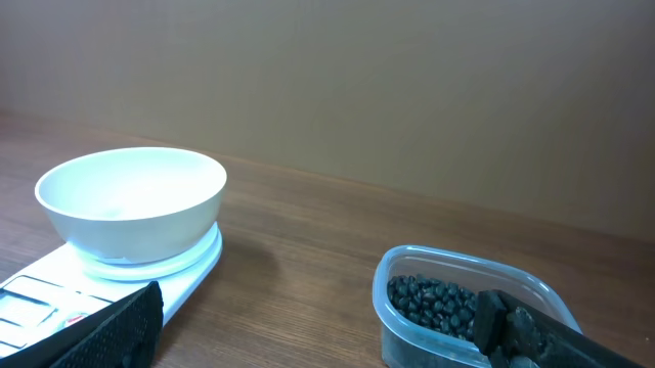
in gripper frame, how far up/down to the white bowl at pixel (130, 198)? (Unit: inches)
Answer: The gripper should go 4.3 in down.
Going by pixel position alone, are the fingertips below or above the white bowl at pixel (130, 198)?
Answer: In the image, the fingertips are below the white bowl at pixel (130, 198).
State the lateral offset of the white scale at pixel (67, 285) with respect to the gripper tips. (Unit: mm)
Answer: It's 235 mm to the left.
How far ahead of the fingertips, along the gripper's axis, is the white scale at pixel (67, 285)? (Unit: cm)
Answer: 15.9 cm or so.
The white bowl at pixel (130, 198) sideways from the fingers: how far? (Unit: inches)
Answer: Just about 9.1 in to the left.
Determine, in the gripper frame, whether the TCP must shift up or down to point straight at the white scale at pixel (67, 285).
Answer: You'd move down.
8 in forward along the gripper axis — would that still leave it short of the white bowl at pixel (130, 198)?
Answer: yes
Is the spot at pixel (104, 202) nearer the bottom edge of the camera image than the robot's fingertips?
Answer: No.
